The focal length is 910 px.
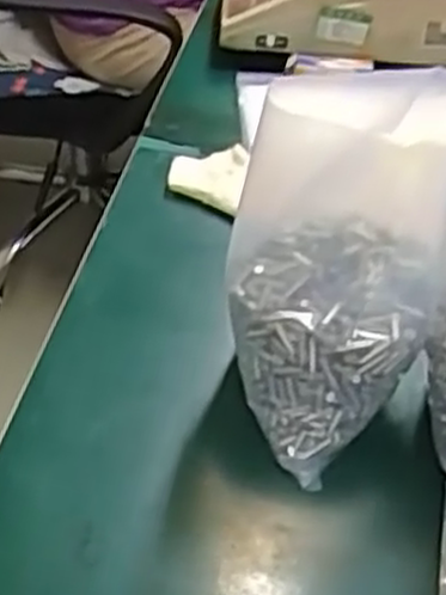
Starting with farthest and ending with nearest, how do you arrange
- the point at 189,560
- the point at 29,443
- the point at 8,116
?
the point at 8,116
the point at 29,443
the point at 189,560

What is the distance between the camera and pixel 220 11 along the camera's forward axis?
91.6 centimetres

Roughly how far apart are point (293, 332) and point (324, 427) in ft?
0.209

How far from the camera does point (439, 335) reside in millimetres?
549

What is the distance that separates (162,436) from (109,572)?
101mm

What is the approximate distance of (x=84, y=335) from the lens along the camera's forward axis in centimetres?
65.9

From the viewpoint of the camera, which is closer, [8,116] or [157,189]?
[157,189]

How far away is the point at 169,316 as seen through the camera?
66.6cm

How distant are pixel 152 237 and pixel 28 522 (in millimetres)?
291

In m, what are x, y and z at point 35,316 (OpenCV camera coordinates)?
(-0.360, 0.035, 1.718)

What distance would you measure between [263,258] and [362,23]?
0.400 metres

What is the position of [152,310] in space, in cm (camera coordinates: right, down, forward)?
(-5.3, 1.0, 67.4)

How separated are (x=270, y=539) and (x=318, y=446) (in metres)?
0.067

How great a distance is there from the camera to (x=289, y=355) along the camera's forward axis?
54.3cm

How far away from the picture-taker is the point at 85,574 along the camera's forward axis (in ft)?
1.650

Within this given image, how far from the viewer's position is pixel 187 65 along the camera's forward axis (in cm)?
96.9

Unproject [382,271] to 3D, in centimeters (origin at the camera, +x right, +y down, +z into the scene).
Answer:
(9.7, -1.5, 57.3)

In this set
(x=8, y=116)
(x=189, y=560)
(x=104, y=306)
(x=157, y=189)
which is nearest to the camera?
(x=189, y=560)

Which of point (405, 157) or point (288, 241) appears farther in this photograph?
point (288, 241)

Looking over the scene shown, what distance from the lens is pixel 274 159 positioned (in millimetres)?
564

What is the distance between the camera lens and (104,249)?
2.415 ft

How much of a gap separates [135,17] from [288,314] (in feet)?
2.969

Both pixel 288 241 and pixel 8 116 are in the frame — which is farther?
pixel 8 116
